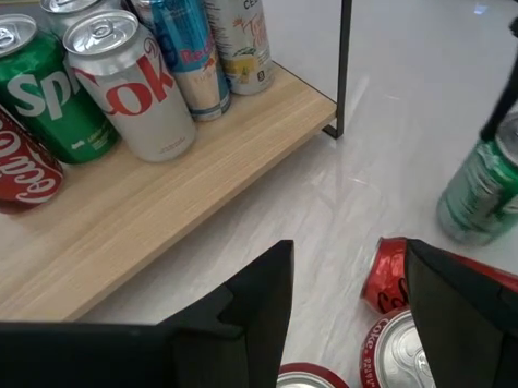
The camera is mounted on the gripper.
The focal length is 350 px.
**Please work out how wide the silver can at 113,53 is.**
The silver can at 113,53 is roughly 6.1 cm across.

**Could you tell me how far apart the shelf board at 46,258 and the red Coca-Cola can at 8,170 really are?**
The shelf board at 46,258 and the red Coca-Cola can at 8,170 sit about 7.7 cm from each other.

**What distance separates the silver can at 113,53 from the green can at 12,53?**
Taking depth into account, the silver can at 113,53 and the green can at 12,53 are 7.4 cm apart.

